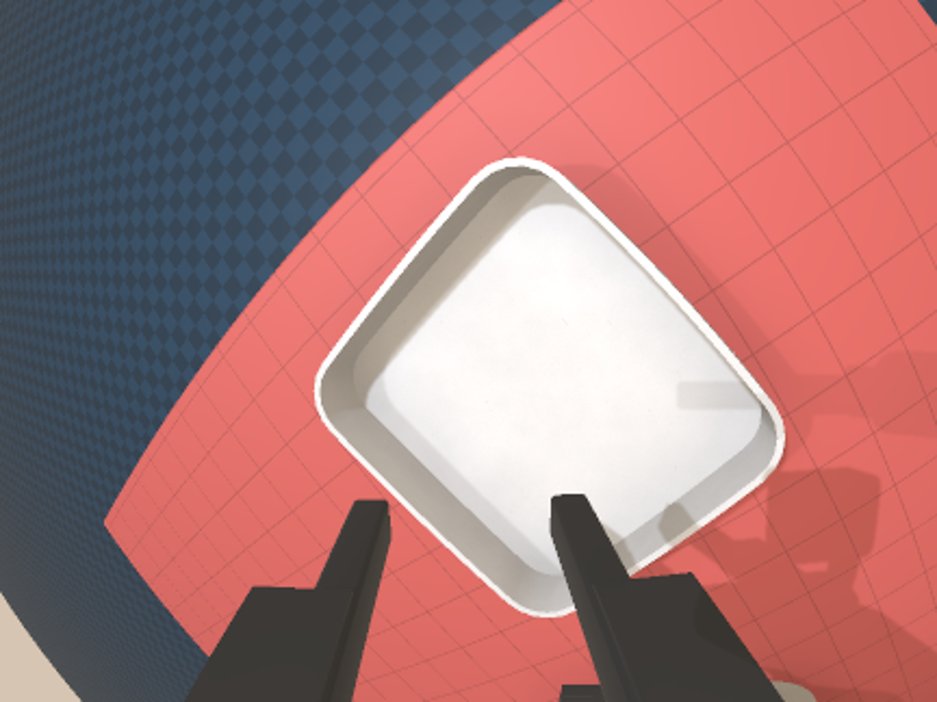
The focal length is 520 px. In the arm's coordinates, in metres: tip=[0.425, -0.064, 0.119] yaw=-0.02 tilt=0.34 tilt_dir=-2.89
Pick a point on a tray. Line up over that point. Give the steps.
Tray: pixel (543, 388)
Going straight down, the gripper lands at: (550, 385)
Gap right in the image ~ -0.003 m
Gap up in the image ~ -0.002 m
Image right, in the arm's axes = (cos(yaw), sin(yaw)) = (cos(-0.02), sin(-0.02)) = (1.000, -0.020)
Image up, in the arm's axes = (-sin(yaw), cos(yaw)) = (0.020, 1.000)
Move = gap right * image right + gap up * image up = -0.003 * (1.000, -0.020) + (-0.002) * (0.020, 1.000) = (-0.003, -0.002) m
Target = tip + move = (0.425, -0.064) + (-0.003, -0.002) = (0.422, -0.066) m
Length of the move = sqrt((-0.003)**2 + (-0.002)**2) = 0.004 m
Lined up already (within 0.02 m)? 0.004 < 0.02, so yes
